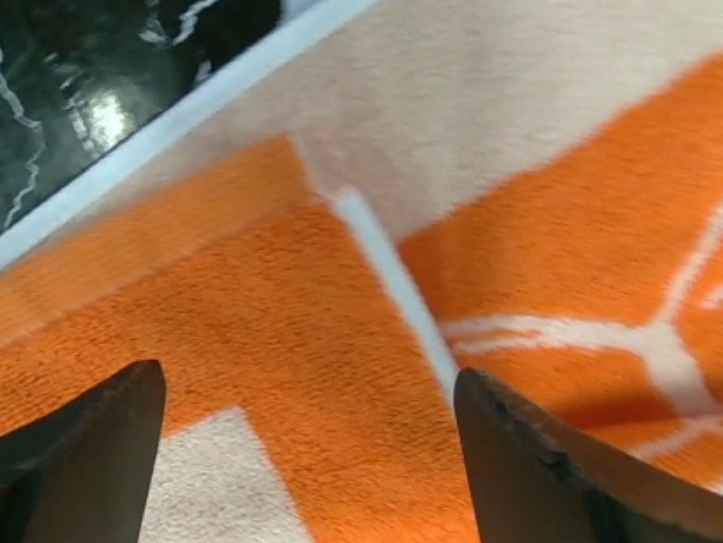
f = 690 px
Prompt: Kindly provide the distance between point column 390, row 274 and point column 432, row 89. Report lengths in millimetres. Just the number.
Response: 39

Prompt: the depth at point column 291, row 238 in millimetres? Just the number.
Response: 145

Prompt: What's the camera's distance to point column 542, row 309 in millimetres? Just the number.
Response: 161

